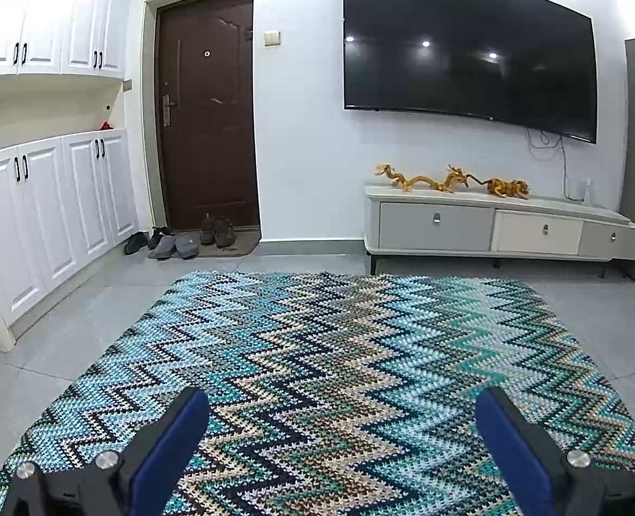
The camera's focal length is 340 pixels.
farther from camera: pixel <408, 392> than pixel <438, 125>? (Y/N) N
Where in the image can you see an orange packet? not in this picture
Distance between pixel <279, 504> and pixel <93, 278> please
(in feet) ~7.2ft
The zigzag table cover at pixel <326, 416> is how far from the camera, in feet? ~0.9ft
